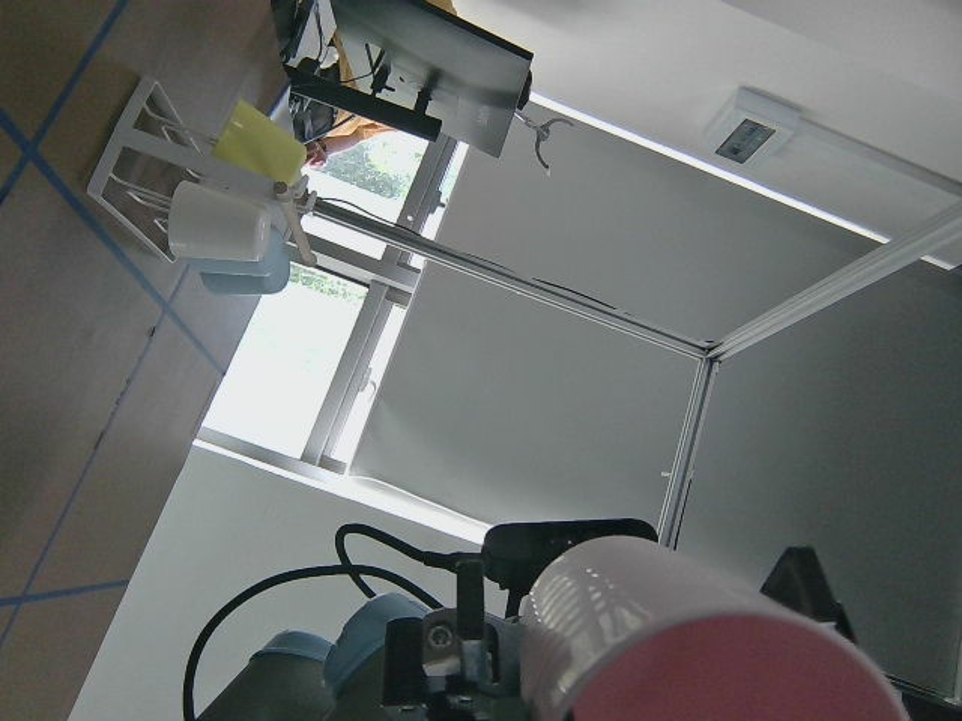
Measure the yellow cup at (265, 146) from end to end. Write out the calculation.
Actual size ≈ 8.1 cm
Edge pixels: (226, 127), (302, 165)
Size in pixels = √((302 - 226)² + (165 - 127)²) = 85 px
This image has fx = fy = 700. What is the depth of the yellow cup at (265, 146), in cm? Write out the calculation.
Depth = focal length · actual size / size in pixels = 700 · 8.1 / 85 = 66.7 cm
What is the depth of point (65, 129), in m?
0.599
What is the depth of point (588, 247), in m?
2.815
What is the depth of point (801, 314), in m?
1.171
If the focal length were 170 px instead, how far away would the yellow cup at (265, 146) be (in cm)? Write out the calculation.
Depth = focal length · actual size / size in pixels = 170 · 8.1 / 85 = 16.2 cm
